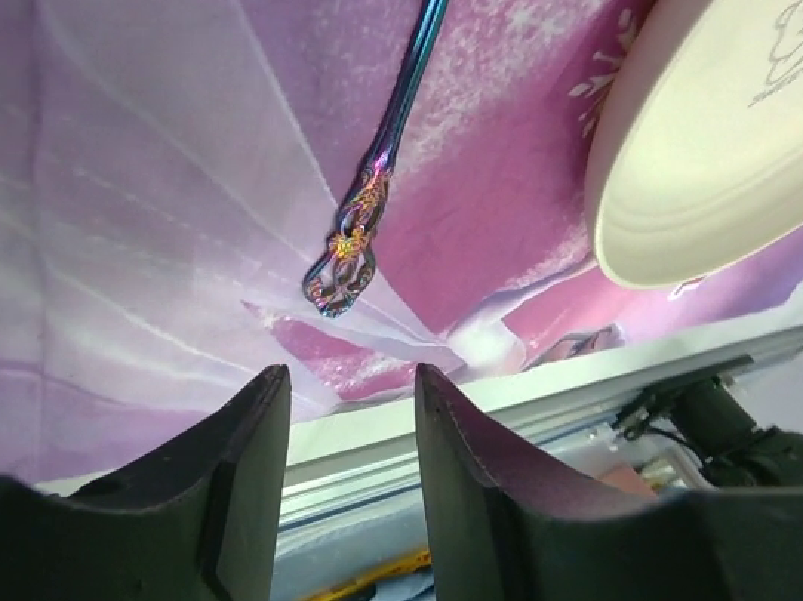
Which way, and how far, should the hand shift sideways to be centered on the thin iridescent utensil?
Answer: 0.7 cm left.
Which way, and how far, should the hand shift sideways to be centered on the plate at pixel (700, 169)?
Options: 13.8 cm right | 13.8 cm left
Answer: 13.8 cm right
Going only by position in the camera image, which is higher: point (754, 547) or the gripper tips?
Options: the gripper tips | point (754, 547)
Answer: the gripper tips
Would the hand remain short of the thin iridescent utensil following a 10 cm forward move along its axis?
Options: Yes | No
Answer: No
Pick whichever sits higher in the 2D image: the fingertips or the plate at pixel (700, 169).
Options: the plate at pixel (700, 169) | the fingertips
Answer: the plate at pixel (700, 169)
